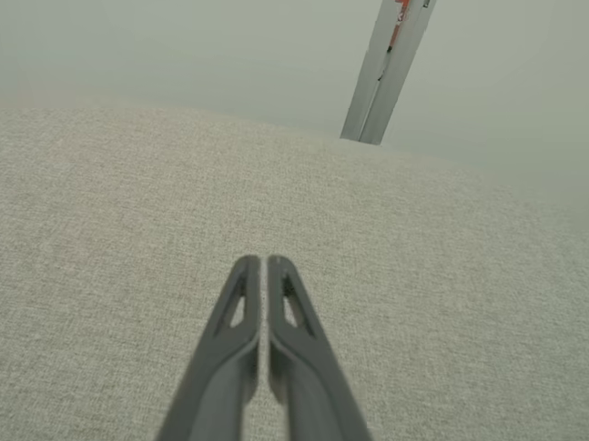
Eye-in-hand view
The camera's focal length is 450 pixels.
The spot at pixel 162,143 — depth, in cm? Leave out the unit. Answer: 36
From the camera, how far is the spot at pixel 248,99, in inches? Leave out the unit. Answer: 30
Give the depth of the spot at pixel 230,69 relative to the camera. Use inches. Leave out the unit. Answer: 28
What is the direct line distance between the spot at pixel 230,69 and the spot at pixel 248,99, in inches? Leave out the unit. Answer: 2
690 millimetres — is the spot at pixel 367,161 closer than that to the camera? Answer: yep
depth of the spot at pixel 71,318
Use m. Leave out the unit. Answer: 0.20
